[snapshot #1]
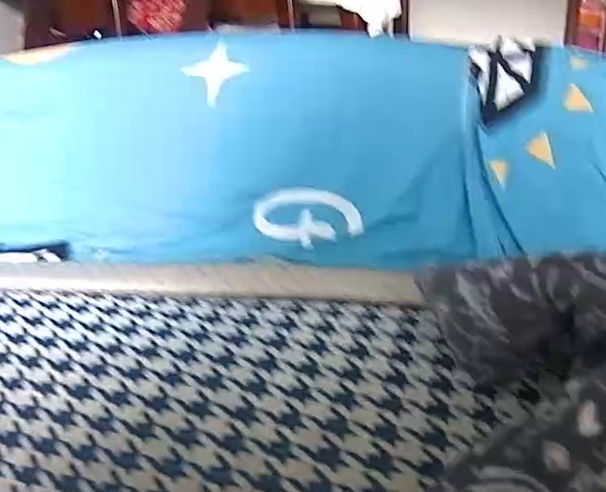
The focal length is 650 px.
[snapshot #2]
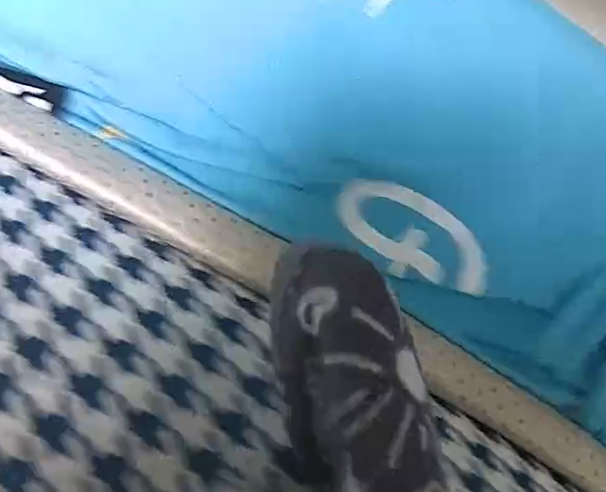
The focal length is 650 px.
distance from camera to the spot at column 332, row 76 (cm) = 30.1
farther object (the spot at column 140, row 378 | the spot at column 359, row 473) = spot at column 140, row 378
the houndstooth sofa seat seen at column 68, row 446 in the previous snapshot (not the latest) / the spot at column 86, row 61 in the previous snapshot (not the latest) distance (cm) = 31.4
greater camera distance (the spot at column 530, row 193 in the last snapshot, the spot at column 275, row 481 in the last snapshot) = spot at column 530, row 193 in the last snapshot
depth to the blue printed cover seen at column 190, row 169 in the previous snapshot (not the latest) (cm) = 47.1
